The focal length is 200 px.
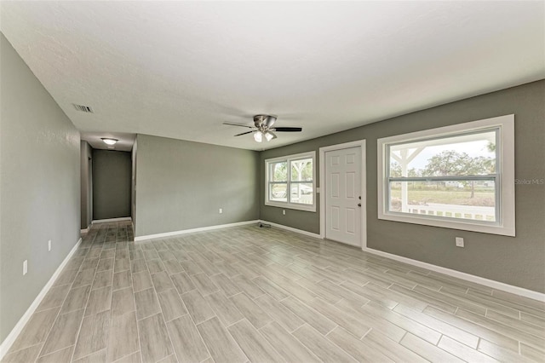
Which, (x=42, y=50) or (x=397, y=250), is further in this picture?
(x=397, y=250)

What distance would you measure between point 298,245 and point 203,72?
3495 millimetres

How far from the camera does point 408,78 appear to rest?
7.13 feet

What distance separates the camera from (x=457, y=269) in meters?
2.71

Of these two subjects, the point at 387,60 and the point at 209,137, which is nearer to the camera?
the point at 387,60

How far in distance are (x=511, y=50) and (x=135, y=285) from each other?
182 inches

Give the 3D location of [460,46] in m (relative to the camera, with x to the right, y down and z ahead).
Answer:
(1.57, -1.13, 1.67)

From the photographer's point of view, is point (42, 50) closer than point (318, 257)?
Yes

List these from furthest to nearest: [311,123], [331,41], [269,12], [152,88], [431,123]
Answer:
1. [311,123]
2. [431,123]
3. [152,88]
4. [331,41]
5. [269,12]

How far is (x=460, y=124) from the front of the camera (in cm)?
271

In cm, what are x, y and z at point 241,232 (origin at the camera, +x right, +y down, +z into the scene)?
(-83, 136, 534)

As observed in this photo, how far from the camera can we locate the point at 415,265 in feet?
10.2

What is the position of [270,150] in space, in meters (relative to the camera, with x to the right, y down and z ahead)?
(-0.07, -0.98, 6.32)

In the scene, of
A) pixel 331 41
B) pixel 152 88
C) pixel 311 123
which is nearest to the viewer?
pixel 331 41

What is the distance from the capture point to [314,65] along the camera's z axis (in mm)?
1923

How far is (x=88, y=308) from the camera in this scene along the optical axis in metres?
2.07

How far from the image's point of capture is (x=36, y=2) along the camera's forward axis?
1.25 meters

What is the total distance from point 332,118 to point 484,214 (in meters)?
2.47

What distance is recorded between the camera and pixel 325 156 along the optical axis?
4.73m

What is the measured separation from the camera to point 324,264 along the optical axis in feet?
10.5

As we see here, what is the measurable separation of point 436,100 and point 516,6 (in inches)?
62.9

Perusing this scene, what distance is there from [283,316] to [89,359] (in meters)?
1.52

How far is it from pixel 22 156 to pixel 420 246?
4924 millimetres
